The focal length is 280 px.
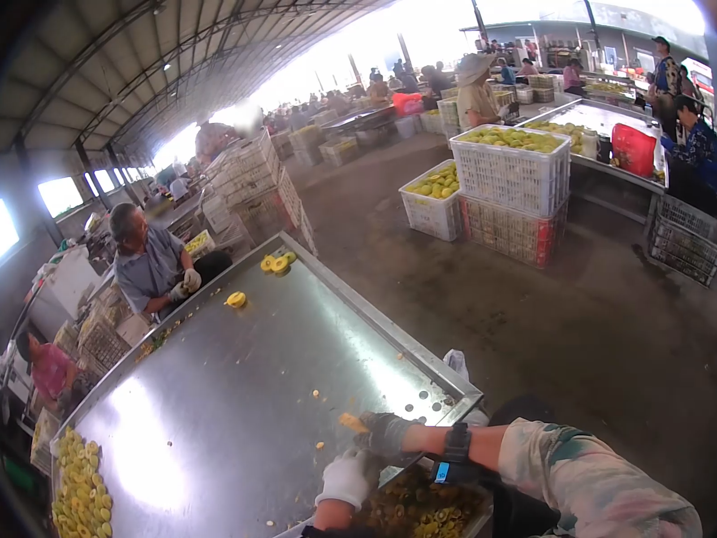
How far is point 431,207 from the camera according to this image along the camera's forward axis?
1355 mm

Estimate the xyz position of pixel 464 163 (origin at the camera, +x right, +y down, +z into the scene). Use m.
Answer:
(0.461, -0.467, 1.085)

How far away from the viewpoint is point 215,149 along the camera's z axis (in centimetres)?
224.5

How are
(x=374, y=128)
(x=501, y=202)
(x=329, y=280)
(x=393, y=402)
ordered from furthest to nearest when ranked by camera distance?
1. (x=374, y=128)
2. (x=501, y=202)
3. (x=329, y=280)
4. (x=393, y=402)

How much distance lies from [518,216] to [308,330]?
3.044 feet

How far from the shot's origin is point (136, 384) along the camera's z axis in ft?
2.491

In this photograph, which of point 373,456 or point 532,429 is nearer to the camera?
point 532,429

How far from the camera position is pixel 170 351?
870 mm

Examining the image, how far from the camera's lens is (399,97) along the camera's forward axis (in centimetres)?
308.2

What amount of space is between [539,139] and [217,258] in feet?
5.122

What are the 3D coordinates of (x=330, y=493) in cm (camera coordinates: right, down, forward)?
(-4.9, 34.3, 31.7)

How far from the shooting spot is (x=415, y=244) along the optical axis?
5.100ft

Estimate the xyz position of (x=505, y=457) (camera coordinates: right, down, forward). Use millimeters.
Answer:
(199, 261, 272)

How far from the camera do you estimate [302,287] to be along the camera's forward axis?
35.14 inches

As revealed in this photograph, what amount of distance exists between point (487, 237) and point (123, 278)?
1786 mm

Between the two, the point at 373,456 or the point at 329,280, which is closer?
the point at 373,456

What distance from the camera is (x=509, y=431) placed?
29.0 centimetres

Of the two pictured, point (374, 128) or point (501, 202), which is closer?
point (501, 202)

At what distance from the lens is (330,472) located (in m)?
0.359

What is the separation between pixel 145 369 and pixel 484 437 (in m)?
1.199

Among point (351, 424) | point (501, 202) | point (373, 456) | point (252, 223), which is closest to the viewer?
point (373, 456)

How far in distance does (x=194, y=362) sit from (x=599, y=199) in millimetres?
2196

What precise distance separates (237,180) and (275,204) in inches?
9.60
